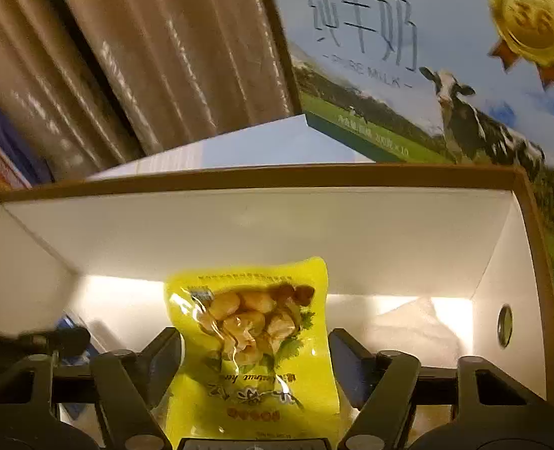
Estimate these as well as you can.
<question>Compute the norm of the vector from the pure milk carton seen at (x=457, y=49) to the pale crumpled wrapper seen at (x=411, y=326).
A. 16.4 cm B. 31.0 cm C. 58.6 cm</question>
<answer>A</answer>
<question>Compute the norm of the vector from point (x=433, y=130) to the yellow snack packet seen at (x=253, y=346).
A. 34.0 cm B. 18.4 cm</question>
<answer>B</answer>
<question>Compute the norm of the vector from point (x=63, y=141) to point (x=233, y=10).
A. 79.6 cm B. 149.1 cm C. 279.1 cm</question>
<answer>A</answer>
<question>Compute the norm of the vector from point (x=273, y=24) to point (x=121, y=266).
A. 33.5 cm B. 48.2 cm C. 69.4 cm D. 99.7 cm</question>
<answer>D</answer>
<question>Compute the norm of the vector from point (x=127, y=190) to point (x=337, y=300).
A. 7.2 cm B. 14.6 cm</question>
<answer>B</answer>
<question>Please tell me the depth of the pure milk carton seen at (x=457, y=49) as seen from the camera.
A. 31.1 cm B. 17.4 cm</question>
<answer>B</answer>
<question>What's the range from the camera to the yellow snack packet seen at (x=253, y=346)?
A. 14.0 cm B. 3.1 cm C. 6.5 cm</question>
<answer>A</answer>
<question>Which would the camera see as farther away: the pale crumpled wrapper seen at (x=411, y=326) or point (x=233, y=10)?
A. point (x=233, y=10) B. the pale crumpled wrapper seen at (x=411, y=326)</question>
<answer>A</answer>
